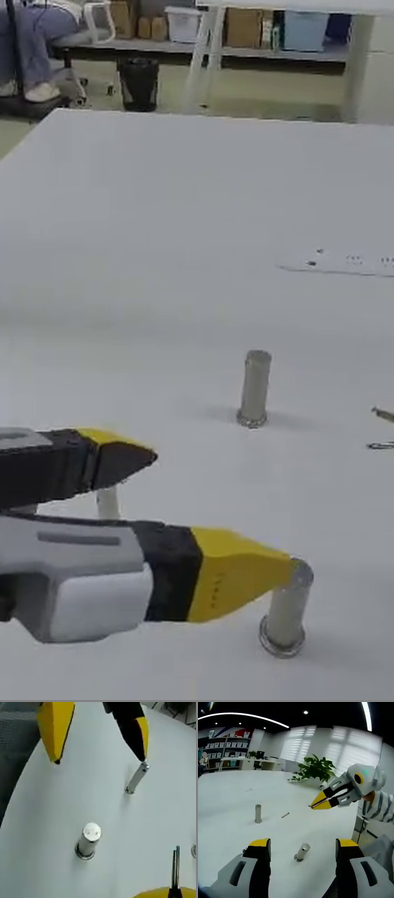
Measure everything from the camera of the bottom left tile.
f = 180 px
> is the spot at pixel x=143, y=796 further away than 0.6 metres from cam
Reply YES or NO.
NO
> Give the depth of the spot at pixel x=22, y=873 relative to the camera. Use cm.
20.1
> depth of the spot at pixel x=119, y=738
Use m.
0.370
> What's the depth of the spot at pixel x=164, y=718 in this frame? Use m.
0.474
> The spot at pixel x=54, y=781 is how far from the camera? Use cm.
27.9
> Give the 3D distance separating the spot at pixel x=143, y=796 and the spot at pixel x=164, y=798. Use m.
0.043
